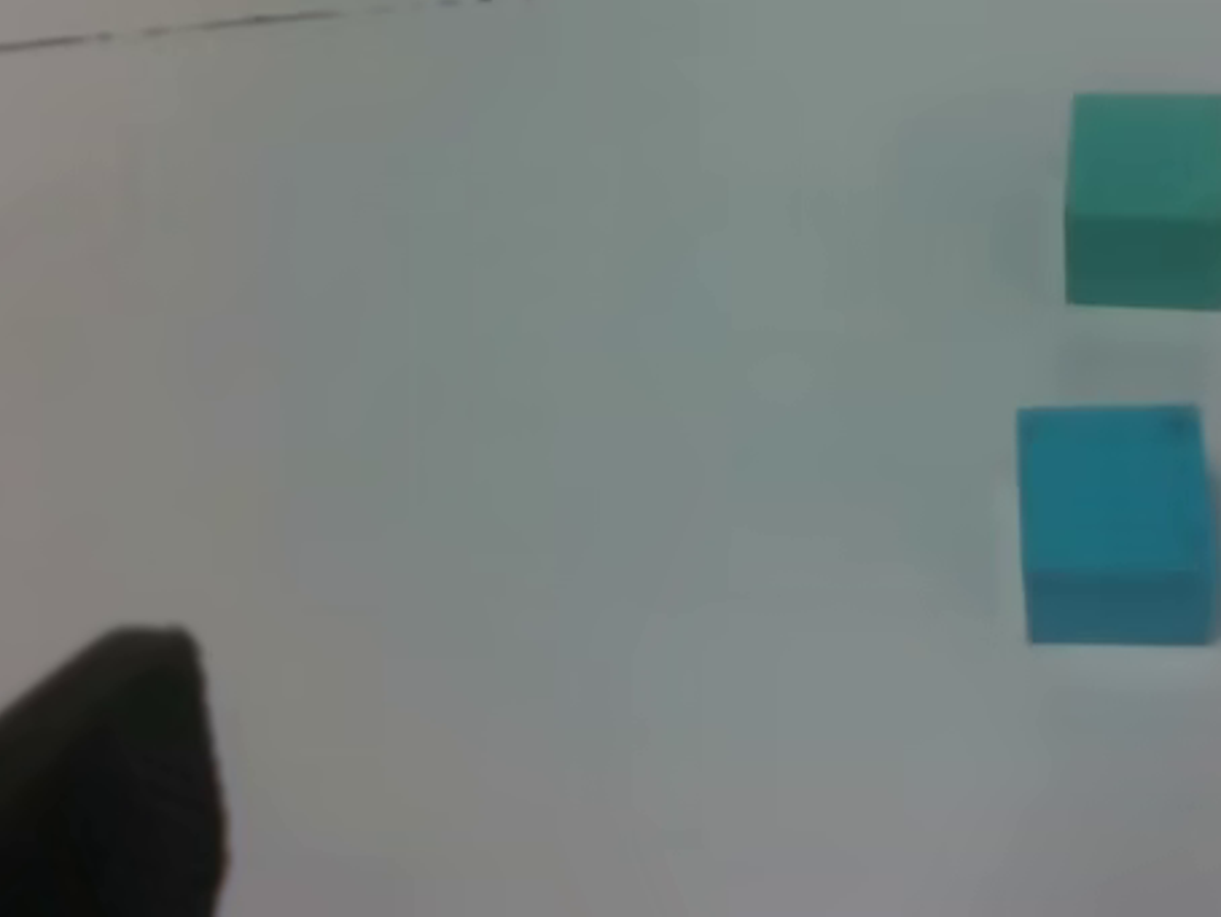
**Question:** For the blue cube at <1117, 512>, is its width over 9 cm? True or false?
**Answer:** false

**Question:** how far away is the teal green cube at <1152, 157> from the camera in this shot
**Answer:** The teal green cube at <1152, 157> sits about 40.2 cm away.

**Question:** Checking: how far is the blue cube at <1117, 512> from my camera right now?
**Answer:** About 35.1 cm.

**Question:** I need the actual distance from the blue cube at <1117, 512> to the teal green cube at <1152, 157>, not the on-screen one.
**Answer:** I'd say 9.6 cm.

